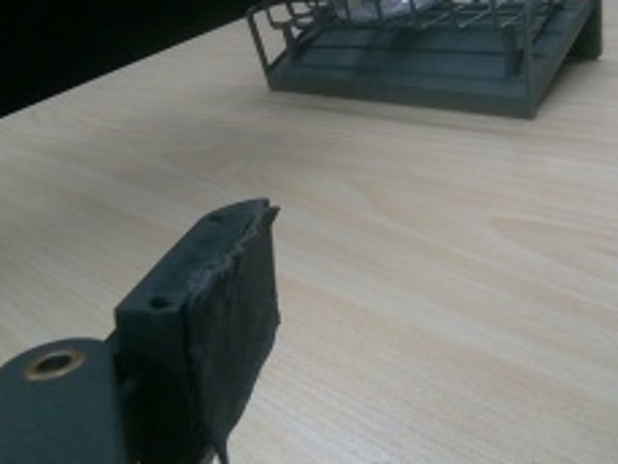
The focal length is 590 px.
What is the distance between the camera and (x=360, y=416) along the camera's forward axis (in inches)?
7.10

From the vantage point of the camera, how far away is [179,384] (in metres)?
0.072

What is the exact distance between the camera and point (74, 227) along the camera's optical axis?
1.132 feet

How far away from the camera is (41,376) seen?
0.067m

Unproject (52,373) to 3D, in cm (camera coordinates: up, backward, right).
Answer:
(-1.5, -6.8, -2.6)

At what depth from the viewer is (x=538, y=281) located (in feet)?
0.667

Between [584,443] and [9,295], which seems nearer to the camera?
[584,443]

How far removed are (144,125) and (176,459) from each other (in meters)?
0.415

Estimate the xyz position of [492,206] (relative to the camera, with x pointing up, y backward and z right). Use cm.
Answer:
(1.1, -25.0, 8.1)

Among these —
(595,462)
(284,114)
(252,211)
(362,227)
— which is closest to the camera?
(252,211)

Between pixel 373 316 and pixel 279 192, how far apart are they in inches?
4.65

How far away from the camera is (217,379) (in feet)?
0.254

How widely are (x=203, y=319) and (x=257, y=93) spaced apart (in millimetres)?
408

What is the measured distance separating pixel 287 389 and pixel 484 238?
9.8 cm

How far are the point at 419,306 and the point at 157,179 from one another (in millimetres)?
214

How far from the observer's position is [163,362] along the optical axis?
71mm

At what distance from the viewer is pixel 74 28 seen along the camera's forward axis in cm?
77.9

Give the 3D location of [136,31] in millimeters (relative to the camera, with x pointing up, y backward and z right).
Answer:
(277, -835, -233)

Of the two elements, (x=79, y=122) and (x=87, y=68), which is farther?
(x=87, y=68)

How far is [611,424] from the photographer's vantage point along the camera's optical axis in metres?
0.151

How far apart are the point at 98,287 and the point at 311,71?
0.218m

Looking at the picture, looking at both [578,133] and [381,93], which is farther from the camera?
[381,93]

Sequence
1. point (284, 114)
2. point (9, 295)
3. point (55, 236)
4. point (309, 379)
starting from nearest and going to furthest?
1. point (309, 379)
2. point (9, 295)
3. point (55, 236)
4. point (284, 114)
